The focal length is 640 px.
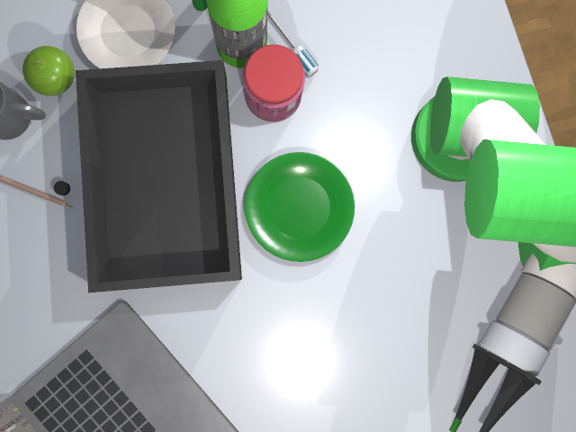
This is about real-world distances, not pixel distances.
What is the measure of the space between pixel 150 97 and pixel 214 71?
0.389 feet

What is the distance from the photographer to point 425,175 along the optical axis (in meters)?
0.94

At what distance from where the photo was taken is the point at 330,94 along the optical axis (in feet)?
3.11

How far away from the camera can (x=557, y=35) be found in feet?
5.41

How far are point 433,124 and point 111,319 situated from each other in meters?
0.52

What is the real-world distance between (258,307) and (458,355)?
0.977ft

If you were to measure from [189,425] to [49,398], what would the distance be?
19.9 cm

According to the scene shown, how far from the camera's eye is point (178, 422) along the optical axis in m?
0.89

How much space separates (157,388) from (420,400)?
0.38 meters

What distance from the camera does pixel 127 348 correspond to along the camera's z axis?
2.943ft

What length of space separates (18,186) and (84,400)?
0.32 metres

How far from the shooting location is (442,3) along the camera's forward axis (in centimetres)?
96.6

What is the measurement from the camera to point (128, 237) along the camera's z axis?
918mm

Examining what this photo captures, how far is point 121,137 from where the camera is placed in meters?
0.93

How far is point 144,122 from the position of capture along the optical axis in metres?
0.93

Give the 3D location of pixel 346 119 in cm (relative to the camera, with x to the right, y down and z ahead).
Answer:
(8.6, -14.4, 94.7)

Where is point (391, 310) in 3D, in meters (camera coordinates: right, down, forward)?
(0.150, 0.138, 0.927)

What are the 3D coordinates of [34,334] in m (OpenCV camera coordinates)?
(-0.360, 0.168, 0.906)
